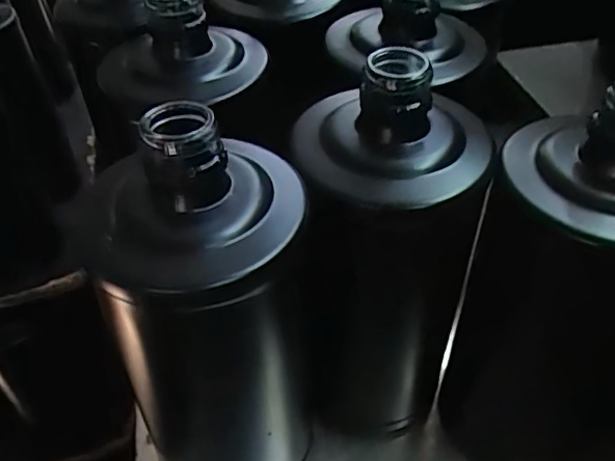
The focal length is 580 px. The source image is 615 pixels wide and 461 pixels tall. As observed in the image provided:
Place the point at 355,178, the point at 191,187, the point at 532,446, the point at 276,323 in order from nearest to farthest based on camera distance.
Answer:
the point at 191,187, the point at 355,178, the point at 276,323, the point at 532,446

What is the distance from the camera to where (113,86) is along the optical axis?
0.870ft

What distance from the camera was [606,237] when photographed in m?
0.20

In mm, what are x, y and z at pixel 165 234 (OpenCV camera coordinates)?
(-47, 1, 192)

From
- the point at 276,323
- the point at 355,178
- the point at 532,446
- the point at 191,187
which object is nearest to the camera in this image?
the point at 191,187

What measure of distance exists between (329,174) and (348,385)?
5.32 inches

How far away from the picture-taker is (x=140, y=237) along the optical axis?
0.631ft

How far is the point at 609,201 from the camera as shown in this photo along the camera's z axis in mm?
209

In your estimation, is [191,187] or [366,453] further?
[366,453]

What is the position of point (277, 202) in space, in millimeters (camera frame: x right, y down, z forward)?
(-10, -10, 204)

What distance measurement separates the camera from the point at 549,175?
216 mm

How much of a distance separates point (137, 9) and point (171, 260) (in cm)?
18.5

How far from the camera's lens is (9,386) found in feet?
1.77

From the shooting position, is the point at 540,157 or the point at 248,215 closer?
the point at 248,215

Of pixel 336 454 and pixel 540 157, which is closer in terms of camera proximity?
pixel 540 157

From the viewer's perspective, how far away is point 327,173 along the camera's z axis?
0.22m

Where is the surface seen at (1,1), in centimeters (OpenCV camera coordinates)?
(-24.5, -18.3, 46.8)

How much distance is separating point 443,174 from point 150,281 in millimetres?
110

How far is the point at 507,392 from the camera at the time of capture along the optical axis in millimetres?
308

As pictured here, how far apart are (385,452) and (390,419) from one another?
20 millimetres

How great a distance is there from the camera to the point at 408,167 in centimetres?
22.0

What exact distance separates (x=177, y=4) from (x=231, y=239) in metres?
0.12
